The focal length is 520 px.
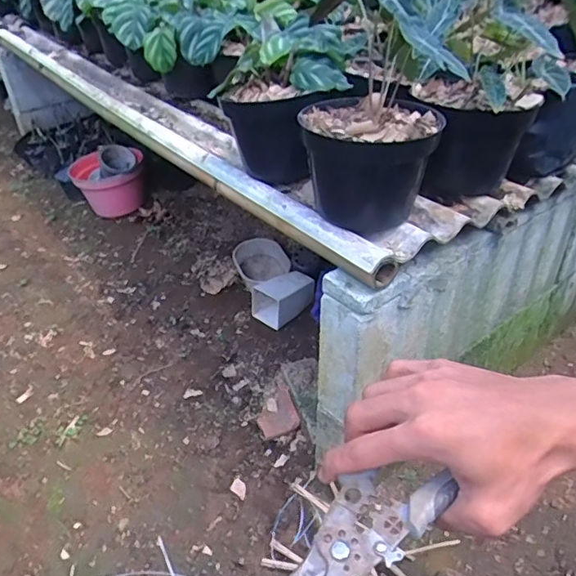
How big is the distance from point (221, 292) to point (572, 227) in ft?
2.567

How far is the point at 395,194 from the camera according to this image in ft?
2.105

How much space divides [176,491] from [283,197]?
20.81 inches

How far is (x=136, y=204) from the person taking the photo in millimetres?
1606

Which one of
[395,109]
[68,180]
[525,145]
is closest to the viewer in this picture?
[395,109]

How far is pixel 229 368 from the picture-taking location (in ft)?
3.654

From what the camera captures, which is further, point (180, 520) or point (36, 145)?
point (36, 145)

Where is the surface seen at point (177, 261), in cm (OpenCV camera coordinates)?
(-30.7, -7.5, 145.1)

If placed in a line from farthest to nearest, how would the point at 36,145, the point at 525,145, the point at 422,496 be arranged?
1. the point at 36,145
2. the point at 525,145
3. the point at 422,496

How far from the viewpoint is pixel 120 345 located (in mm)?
1183

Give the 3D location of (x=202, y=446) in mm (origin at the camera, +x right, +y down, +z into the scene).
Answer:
(-158, 291, 958)

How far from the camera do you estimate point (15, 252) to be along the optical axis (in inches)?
59.53

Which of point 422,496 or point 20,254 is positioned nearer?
point 422,496

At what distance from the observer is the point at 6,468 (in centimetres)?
92.7

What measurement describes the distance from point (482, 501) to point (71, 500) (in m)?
0.770

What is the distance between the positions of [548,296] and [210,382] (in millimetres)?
690

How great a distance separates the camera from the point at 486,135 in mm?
714

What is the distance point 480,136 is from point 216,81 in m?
0.608

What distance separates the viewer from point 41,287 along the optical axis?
4.506ft

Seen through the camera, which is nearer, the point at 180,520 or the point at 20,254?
the point at 180,520

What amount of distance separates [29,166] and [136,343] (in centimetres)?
117.3

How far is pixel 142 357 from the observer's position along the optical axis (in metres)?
1.153

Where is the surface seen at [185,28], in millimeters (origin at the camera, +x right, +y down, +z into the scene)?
(-210, -534, 1070)
